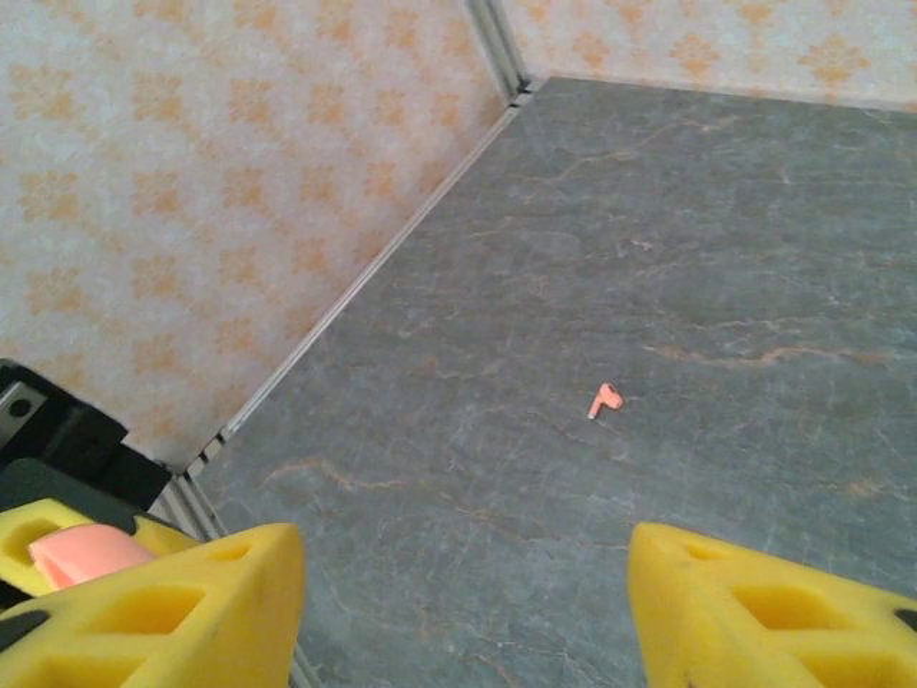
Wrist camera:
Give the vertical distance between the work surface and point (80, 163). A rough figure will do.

286 mm.

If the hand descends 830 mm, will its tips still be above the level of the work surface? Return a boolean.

False.

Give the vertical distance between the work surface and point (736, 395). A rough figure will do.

0 mm.

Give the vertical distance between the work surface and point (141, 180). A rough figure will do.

237 mm.

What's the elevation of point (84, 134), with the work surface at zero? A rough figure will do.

301 mm.

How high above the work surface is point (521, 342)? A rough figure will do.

0 mm.

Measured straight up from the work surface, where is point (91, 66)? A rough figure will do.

335 mm.

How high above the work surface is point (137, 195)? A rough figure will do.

230 mm.

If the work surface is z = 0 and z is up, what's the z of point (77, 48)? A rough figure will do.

351 mm.

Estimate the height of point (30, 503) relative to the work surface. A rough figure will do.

350 mm.

